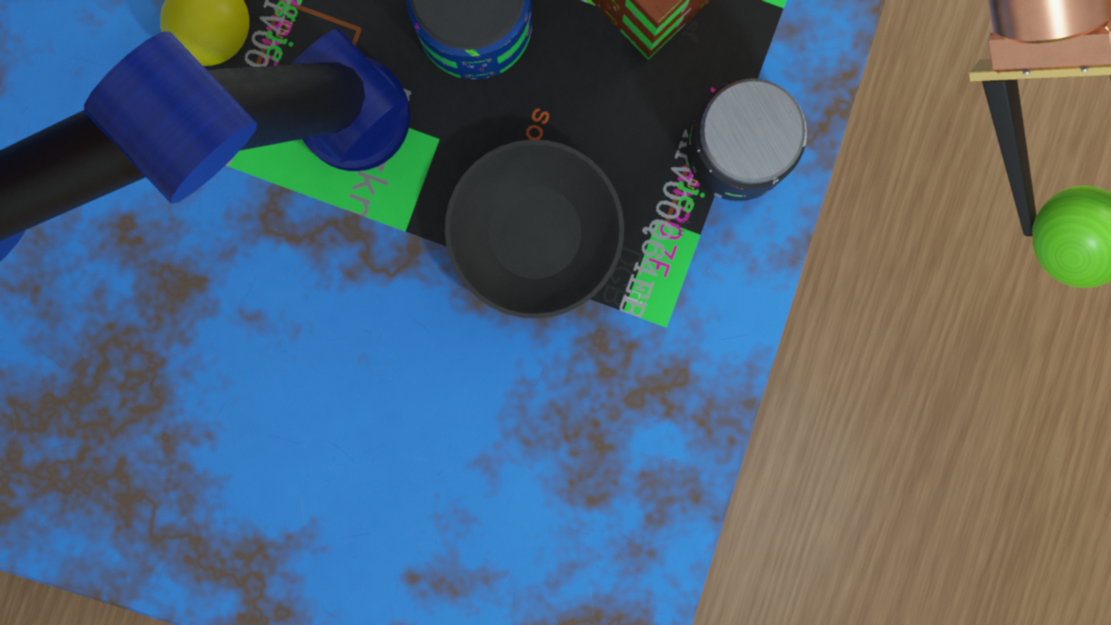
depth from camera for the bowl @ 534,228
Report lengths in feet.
~5.1 feet

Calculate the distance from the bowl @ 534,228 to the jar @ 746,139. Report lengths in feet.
~0.6 feet

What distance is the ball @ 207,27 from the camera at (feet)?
~5.0 feet

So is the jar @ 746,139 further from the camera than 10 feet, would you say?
no

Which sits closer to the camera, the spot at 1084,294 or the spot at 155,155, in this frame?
the spot at 155,155

